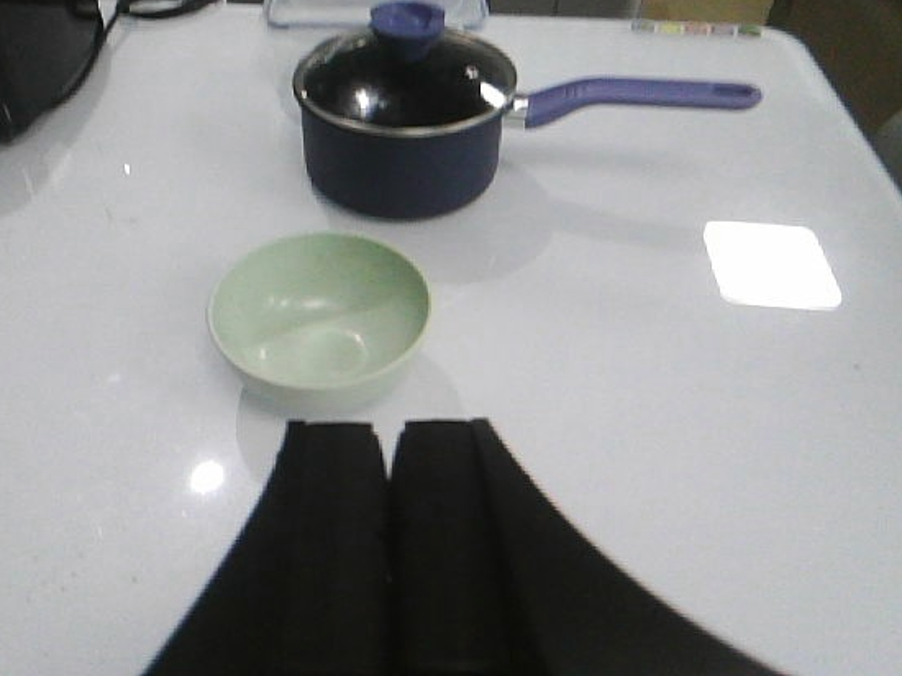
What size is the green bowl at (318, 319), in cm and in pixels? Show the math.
True span ≈ 13.1 cm
Opposite edges: (209, 322), (427, 322)
Apparent span = 427 − 209 = 218 px
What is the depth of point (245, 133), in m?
0.731
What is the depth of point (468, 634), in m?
0.078
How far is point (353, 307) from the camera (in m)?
0.558
